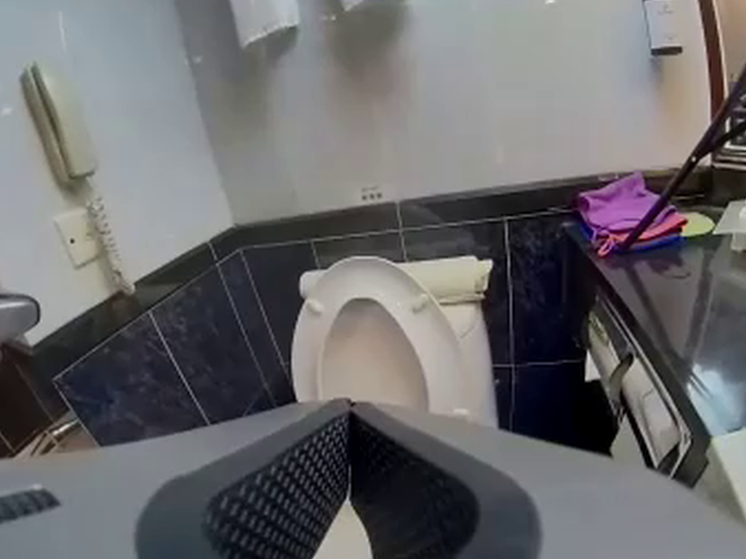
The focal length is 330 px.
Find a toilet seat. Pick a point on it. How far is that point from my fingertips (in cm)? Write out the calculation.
Where the fingertips would meet: at (331, 390), depth ~ 10.7 cm
Toilet seat: at (338, 330), depth ~ 64.3 cm
Ahead = object depth - fingertip depth = 64.3 - 10.7 = 53.6 cm
Right of the fingertips ~ -2.0 cm
Down from the fingertips ~ 13.9 cm
Distance = sqrt(ahead**2 + right**2 + down**2) = sqrt(53.6**2 + (-2.0)**2 + 13.9**2) = 55.4 cm
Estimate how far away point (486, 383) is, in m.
0.663
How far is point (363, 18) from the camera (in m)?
0.614
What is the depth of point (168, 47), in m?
0.705
